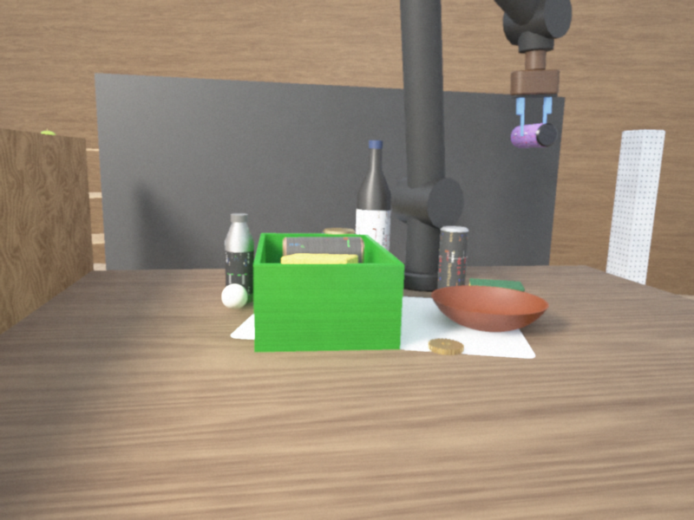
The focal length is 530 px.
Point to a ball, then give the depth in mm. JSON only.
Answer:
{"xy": [234, 296], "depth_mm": 890}

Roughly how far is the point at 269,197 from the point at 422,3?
63.8cm

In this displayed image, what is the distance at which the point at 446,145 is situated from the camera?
4.827 feet

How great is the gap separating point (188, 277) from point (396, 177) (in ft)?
2.08

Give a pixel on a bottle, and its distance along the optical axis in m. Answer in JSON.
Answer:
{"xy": [239, 255], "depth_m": 0.930}

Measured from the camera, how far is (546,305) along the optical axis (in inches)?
32.63

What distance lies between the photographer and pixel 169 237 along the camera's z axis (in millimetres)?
1388

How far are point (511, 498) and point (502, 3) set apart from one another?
1.05 meters

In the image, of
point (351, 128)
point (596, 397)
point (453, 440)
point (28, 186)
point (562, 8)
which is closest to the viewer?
point (453, 440)

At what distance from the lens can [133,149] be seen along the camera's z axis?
133.3 centimetres

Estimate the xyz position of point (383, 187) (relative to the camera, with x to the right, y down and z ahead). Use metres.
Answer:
(0.078, -0.158, 1.155)

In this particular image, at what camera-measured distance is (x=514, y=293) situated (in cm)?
91.5

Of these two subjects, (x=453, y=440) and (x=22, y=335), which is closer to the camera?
(x=453, y=440)

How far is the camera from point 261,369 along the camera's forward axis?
0.65 metres

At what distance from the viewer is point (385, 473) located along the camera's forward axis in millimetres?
443

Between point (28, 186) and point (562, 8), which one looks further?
point (562, 8)

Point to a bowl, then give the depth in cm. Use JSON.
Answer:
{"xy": [489, 304], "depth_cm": 92.3}

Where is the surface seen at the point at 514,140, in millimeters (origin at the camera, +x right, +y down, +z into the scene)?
(411, -292, 1299)

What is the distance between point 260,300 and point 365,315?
142 millimetres

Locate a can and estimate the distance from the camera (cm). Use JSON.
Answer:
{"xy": [453, 256], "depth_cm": 101.1}

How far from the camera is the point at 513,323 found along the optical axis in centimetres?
78.1
